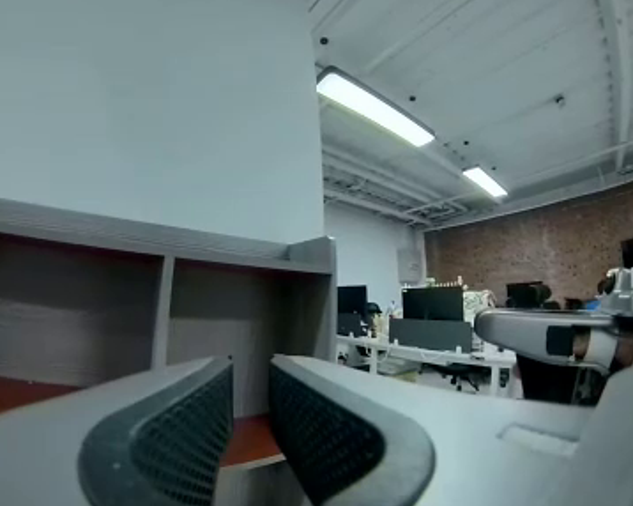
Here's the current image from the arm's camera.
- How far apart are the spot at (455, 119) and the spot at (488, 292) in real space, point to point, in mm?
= 1842
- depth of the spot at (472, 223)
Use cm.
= 481.6
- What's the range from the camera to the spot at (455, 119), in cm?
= 247.7
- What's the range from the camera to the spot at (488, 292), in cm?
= 284.4
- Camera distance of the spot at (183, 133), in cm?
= 40.7
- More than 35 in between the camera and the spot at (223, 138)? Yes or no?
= No.
